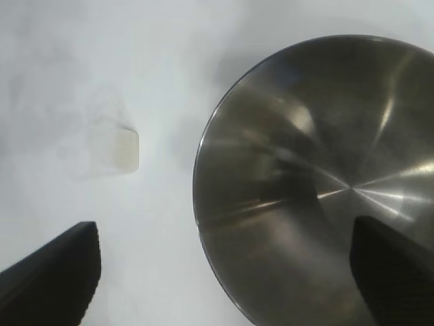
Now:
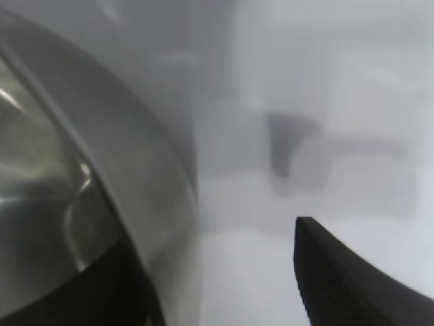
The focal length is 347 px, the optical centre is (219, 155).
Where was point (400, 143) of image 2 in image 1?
out of view
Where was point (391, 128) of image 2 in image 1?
out of view
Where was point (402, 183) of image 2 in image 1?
out of view
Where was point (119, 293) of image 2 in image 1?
on the gripper
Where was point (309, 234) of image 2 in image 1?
on the gripper
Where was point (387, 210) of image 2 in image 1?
out of view
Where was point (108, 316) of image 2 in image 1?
on the gripper
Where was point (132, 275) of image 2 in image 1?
on the gripper
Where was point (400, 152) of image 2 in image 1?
out of view
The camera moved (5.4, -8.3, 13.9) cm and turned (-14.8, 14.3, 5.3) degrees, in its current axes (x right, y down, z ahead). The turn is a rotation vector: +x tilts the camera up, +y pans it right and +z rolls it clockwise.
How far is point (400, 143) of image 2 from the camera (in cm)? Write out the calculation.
Match in image 1: out of view, so can't triangulate
Estimated depth ≈ 15.4 cm
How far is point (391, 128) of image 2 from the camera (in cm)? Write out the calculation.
Match in image 1: out of view, so can't triangulate
Estimated depth ≈ 15.4 cm
